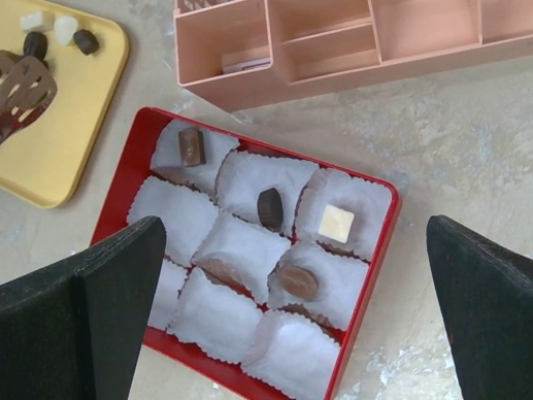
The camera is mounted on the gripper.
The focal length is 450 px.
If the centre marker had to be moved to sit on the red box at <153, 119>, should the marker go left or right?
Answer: Left
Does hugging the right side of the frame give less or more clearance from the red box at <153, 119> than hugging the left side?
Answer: More
